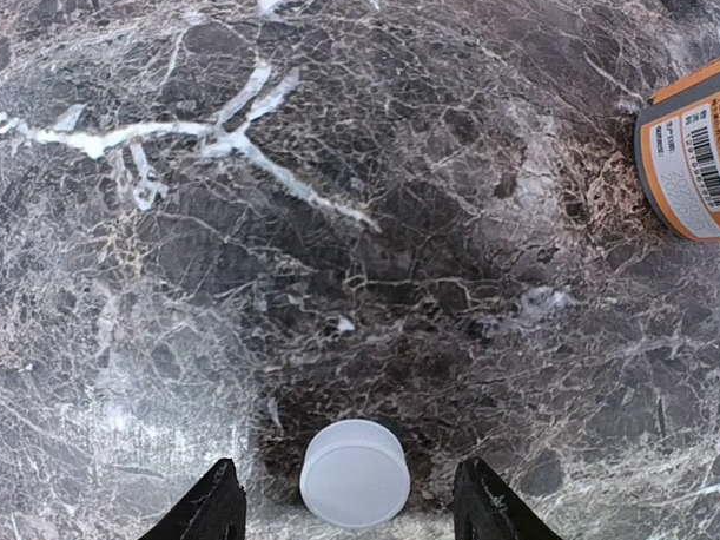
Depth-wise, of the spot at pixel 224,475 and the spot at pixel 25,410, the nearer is the spot at pixel 224,475.
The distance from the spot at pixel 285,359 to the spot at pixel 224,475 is 35 mm.
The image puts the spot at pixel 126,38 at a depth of 100 mm.
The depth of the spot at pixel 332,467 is 91 mm.
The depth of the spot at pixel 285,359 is 103 mm.
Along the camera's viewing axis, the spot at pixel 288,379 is 104 mm out.
